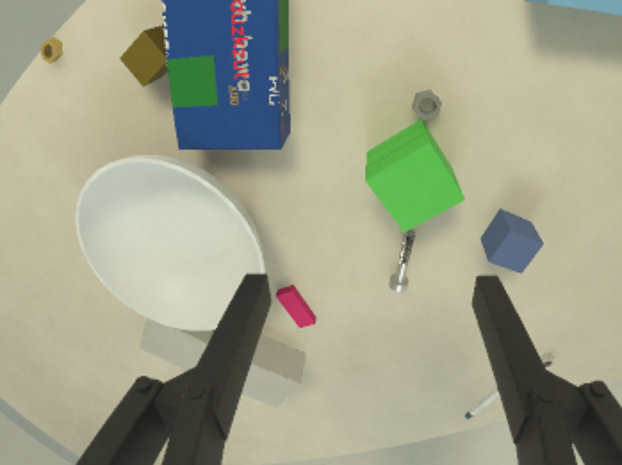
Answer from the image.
tool-frame up/down offset to the cube near (147, 56) (centimeters; use signs: + is down): -8.4
the block near (510, 241) lateral offset from the gripper axis (centimeters; positive means right): +9.6
the cube near (147, 56) ahead of fingertips along the tool axis (centimeters): 10.9
